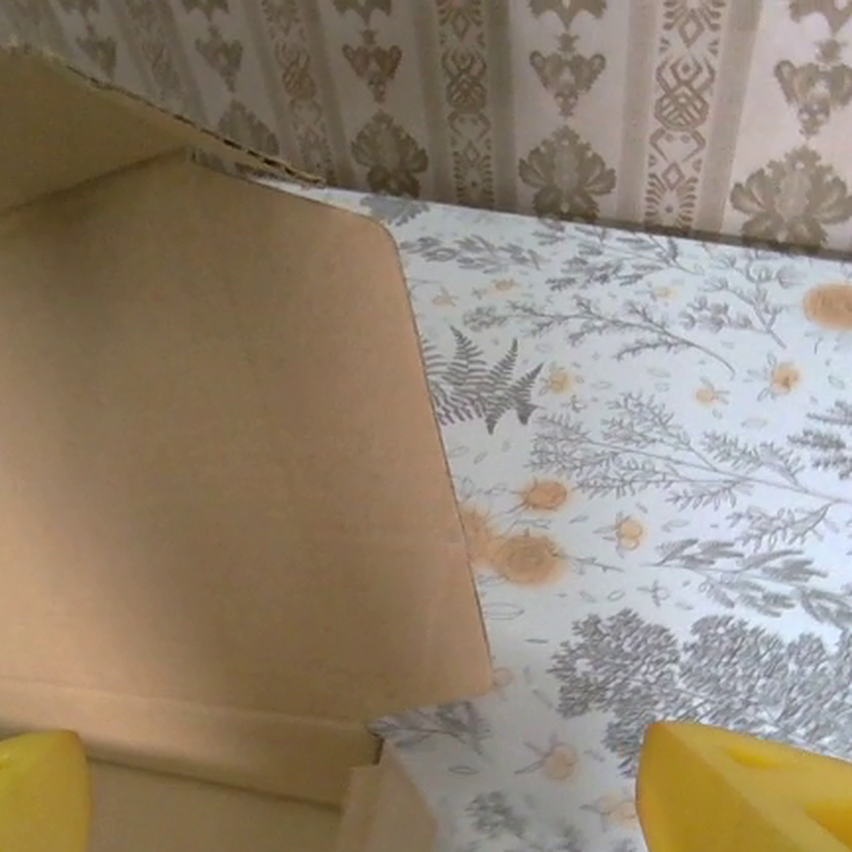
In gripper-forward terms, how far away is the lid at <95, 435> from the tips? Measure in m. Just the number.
0.130
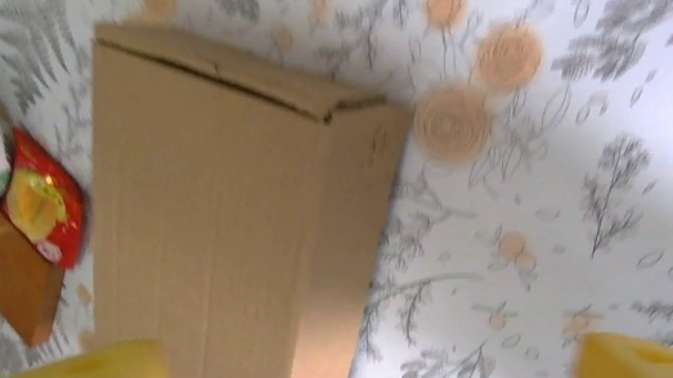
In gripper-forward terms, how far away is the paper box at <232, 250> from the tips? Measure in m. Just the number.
0.146
